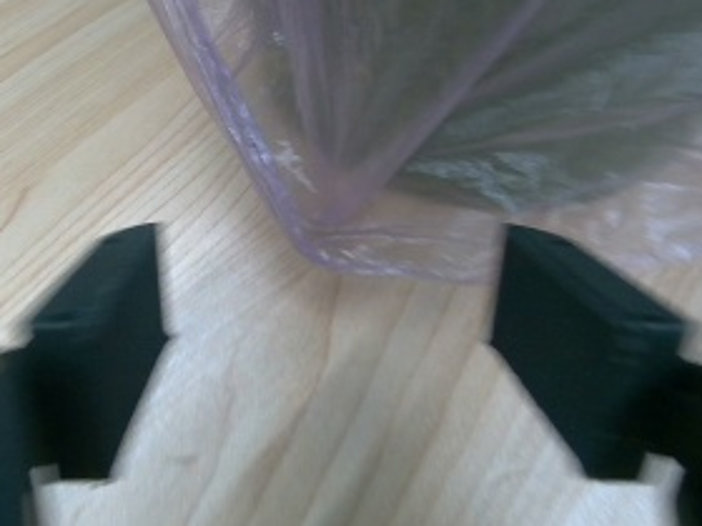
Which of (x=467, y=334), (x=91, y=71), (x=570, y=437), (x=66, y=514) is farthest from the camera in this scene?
(x=91, y=71)

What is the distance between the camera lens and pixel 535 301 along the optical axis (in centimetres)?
9.0

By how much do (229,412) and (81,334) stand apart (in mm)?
80

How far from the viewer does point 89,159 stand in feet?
0.59

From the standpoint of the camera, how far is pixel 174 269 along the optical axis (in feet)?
0.52

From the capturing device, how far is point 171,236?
0.16 m

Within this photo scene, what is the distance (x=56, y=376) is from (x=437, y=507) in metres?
0.10

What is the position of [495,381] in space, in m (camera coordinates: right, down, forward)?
(0.036, 0.031, 0.145)

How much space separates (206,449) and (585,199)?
0.12 m

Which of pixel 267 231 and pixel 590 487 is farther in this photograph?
pixel 267 231

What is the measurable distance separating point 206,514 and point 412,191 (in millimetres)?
96

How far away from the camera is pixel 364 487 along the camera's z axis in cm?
13.1

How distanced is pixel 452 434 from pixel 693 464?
7.5cm

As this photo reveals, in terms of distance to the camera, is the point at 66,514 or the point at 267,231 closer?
the point at 66,514

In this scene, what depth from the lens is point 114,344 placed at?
0.07m

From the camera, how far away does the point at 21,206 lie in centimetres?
16.9

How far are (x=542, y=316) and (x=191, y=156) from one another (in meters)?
0.13

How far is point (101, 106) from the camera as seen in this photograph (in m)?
0.19

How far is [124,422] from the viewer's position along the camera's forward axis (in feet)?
0.25

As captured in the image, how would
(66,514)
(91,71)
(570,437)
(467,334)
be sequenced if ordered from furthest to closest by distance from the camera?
1. (91,71)
2. (467,334)
3. (66,514)
4. (570,437)

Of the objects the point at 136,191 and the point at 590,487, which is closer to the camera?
the point at 590,487

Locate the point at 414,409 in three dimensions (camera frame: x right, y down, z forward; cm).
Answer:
(1.6, 3.7, 14.1)

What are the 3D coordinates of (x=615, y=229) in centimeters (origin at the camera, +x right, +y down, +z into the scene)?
(7.2, -0.9, 15.8)
